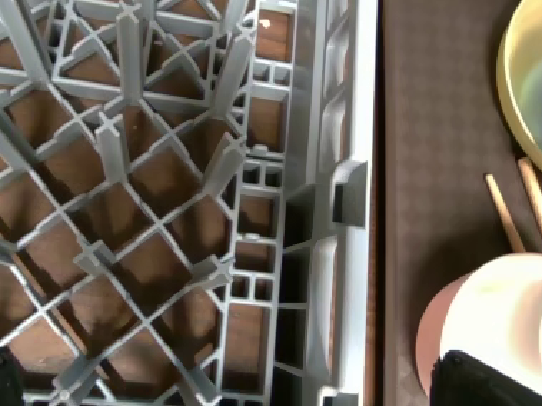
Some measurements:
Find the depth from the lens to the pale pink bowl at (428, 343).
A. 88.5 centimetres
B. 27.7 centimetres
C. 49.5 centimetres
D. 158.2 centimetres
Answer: B
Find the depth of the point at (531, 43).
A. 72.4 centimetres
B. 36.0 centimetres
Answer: B
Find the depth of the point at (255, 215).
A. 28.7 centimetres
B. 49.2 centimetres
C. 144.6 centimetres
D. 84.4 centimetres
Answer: A
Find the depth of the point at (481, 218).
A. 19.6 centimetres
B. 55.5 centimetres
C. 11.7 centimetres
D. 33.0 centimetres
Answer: D
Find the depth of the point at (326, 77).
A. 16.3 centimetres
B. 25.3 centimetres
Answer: B
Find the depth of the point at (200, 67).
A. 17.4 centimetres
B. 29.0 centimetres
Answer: B
